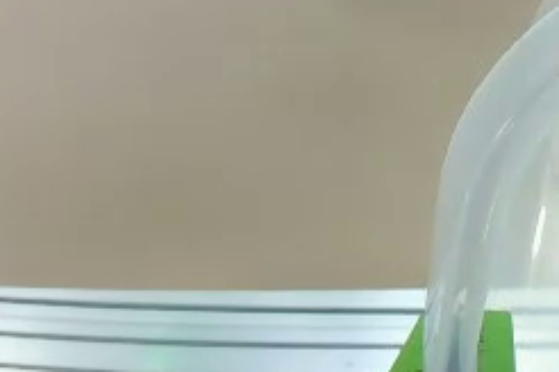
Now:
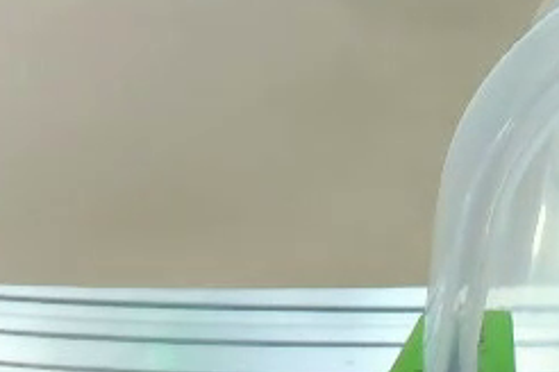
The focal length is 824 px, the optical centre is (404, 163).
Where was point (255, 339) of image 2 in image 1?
[255, 340]
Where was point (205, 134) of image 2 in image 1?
[205, 136]
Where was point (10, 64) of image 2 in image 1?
[10, 66]
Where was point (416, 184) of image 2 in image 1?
[416, 186]
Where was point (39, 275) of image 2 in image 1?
[39, 277]
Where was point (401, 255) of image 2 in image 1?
[400, 256]
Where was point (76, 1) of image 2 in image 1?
[76, 3]
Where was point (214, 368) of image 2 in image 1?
[214, 370]
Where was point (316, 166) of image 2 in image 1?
[316, 168]
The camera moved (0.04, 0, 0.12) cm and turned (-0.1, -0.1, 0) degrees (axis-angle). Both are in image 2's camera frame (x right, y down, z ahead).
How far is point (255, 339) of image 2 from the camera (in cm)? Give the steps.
Same point in image 1: (255, 340)
Lens distortion: small
With the camera's turn undone = (255, 340) rotated by (0.1, 0.1, 0) degrees = (257, 338)
Shift in x = 257 - 255 = 2 px, too small to triangulate
Depth by eye ≈ 57.7 cm
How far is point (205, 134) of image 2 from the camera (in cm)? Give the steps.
Same point in image 1: (205, 136)
Lens distortion: small
With the camera's turn undone = (205, 136) rotated by (0.1, 0.1, 0) degrees = (207, 135)
Shift in x = 207 - 205 = 2 px, too small to triangulate
Depth by eye ≈ 37.7 cm
